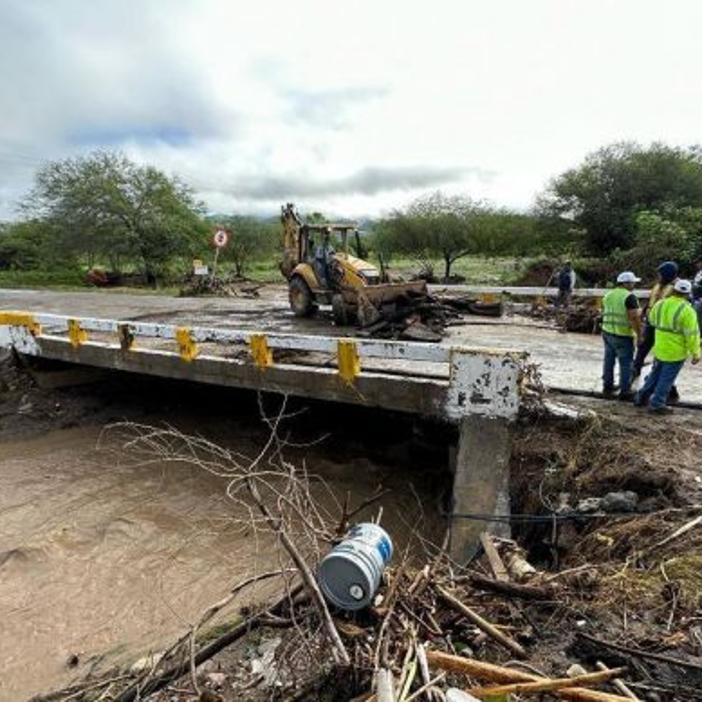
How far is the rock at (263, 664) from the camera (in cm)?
254.4
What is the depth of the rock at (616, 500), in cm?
373.2
